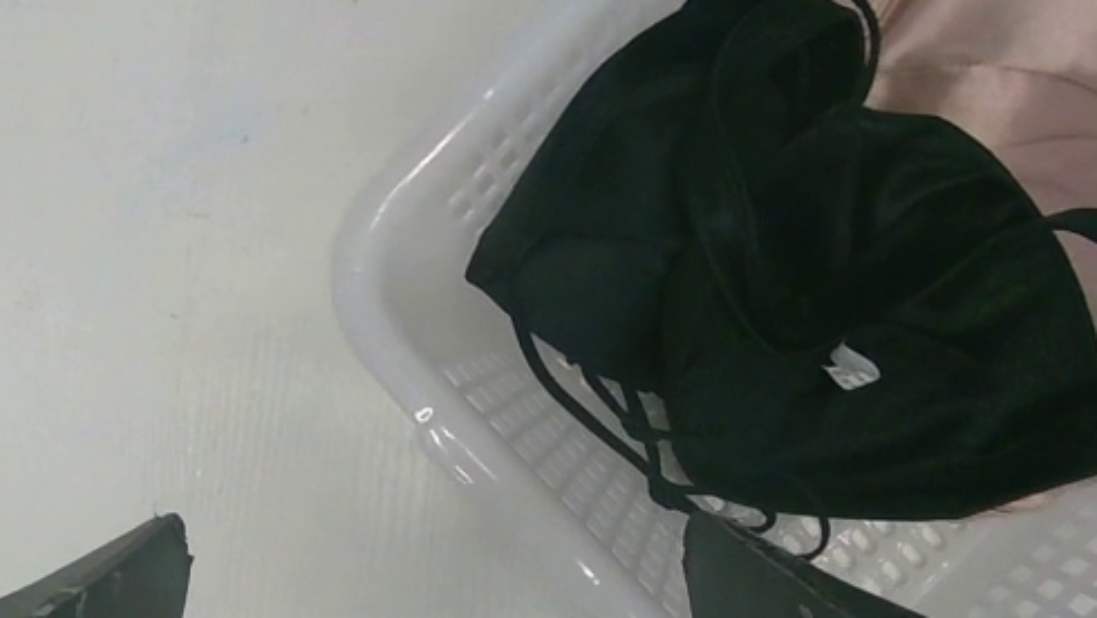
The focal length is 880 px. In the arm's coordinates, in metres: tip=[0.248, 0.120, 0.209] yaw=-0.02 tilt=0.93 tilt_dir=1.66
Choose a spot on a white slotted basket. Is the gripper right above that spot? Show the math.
White slotted basket: at (1053, 583)
Where the gripper would land: (487, 509)
Gap right in the picture ≈ 0.180 m
Gap up in the picture ≈ -0.027 m
Picture right, in the arm's axes = (cos(yaw), sin(yaw)) = (cos(-0.02), sin(-0.02)) = (1.000, -0.020)
Picture up, in the arm's axes = (-sin(yaw), cos(yaw)) = (0.020, 1.000)
Move = gap right × picture right + gap up × picture up = 0.180 × (1.000, -0.020) + (-0.027) × (0.020, 1.000) = (0.179, -0.031) m
New position = tip + move = (0.248, 0.120) + (0.179, -0.031) = (0.427, 0.089) m
Length of the move = √(0.179² + (-0.031)²) = 0.182 m
Lined up (within 0.02 m)? 0.182 ≥ 0.02, so no
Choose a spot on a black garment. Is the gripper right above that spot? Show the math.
Black garment: at (724, 231)
Where the gripper would land: (487, 509)
Gap right in the picture ≈ 0.067 m
Gap up in the picture ≈ 0.078 m
Picture right, in the arm's axes = (cos(yaw), sin(yaw)) = (cos(-0.02), sin(-0.02)) = (1.000, -0.020)
Picture up, in the arm's axes = (-sin(yaw), cos(yaw)) = (0.020, 1.000)
Move = gap right × picture right + gap up × picture up = 0.067 × (1.000, -0.020) + 0.078 × (0.020, 1.000) = (0.069, 0.077) m
New position = tip + move = (0.248, 0.120) + (0.069, 0.077) = (0.317, 0.197) m
Length of the move = √(0.069² + 0.077²) = 0.103 m
Lined up (within 0.02 m)? 0.103 ≥ 0.02, so no
